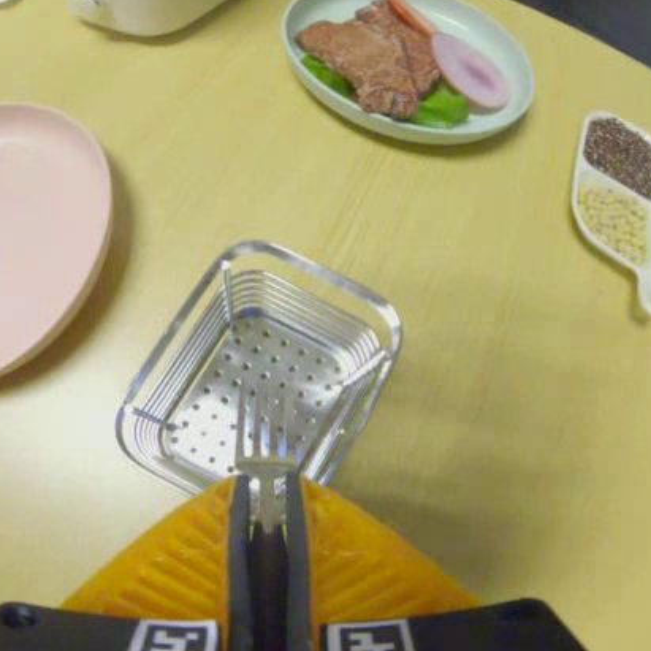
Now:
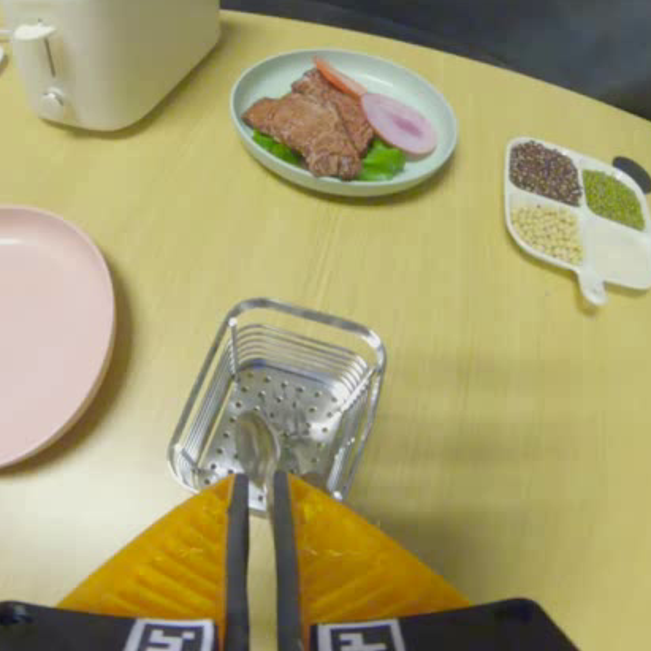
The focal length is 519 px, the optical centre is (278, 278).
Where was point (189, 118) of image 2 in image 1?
[236, 32]
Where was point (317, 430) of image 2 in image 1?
[312, 399]
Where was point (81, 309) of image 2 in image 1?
[76, 216]
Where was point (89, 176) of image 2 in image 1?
[116, 81]
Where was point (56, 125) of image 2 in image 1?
[91, 26]
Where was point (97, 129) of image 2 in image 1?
[133, 33]
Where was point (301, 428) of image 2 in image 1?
[295, 393]
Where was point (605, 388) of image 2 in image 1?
[636, 406]
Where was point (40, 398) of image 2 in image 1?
[18, 310]
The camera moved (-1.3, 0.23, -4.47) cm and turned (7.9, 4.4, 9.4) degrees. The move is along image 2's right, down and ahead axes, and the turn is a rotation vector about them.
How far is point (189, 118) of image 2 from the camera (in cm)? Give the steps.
Match in image 1: (236, 32)
Lens distortion: too large to triangulate
Depth ≈ 45.7 cm
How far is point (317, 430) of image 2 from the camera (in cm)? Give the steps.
Match in image 1: (312, 399)
Lens distortion: too large to triangulate
Depth ≈ 29.0 cm
